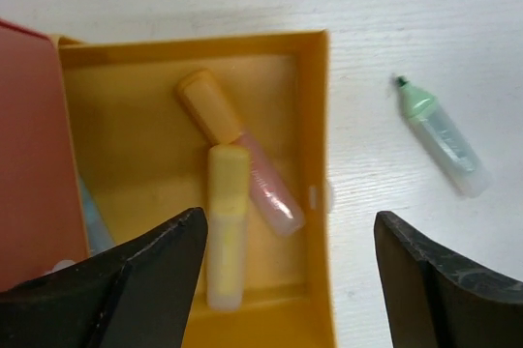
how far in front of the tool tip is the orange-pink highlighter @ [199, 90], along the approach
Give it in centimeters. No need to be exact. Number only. 9
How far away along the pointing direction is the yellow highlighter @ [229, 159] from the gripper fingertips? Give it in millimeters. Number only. 62
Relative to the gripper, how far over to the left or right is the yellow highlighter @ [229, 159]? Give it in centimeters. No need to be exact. left by 4
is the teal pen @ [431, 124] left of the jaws No
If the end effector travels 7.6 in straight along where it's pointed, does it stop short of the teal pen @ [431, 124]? No
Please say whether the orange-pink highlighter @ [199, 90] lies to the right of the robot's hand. No
